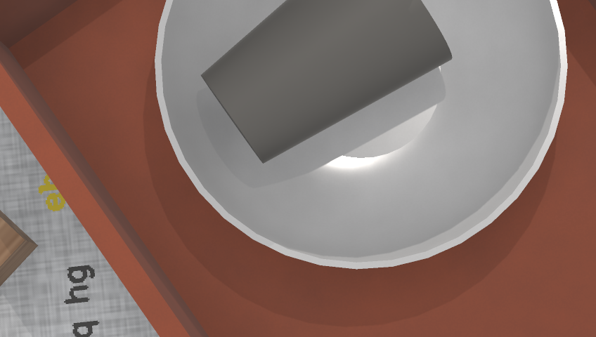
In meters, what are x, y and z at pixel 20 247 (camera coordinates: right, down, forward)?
(-0.128, 0.037, 0.971)

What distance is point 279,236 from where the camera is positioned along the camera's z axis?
95.5 centimetres

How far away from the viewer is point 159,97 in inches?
37.44

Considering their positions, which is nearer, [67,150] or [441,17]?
[67,150]

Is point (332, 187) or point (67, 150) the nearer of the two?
point (67, 150)

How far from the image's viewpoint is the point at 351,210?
38.64 inches

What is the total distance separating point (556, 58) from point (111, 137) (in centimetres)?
21.5

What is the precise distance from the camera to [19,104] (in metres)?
0.89

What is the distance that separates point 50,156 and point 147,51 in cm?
13.6

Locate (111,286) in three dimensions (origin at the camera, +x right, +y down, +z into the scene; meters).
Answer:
(-0.089, 0.056, 0.999)

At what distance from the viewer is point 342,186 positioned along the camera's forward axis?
3.247ft

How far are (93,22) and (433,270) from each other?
0.20 m

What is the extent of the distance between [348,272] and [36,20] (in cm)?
19.0

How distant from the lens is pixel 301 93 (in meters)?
0.94

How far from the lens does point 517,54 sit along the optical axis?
977 millimetres

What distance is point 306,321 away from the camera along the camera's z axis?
0.99 m

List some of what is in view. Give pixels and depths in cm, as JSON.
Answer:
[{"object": "cup", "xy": [321, 66], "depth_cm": 93.3}]
